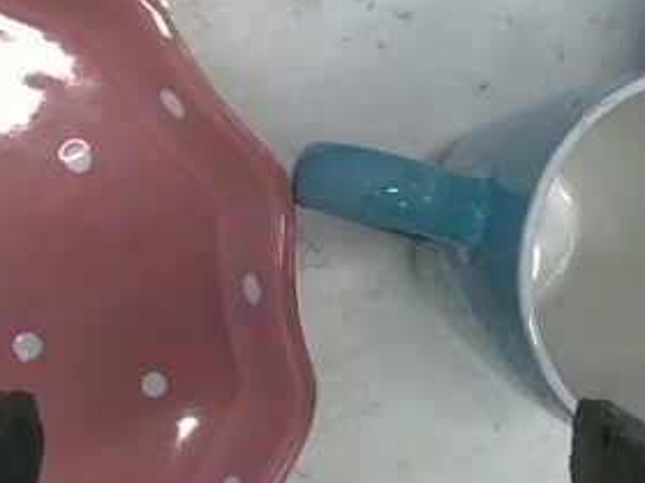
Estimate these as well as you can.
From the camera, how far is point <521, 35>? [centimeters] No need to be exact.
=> 30 centimeters
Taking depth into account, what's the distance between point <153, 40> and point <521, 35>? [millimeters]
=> 135 millimeters
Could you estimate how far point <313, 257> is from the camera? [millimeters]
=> 292 millimeters
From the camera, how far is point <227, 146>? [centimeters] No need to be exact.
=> 21 centimeters
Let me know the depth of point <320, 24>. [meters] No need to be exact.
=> 0.29 meters
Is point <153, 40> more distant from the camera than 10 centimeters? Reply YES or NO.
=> YES
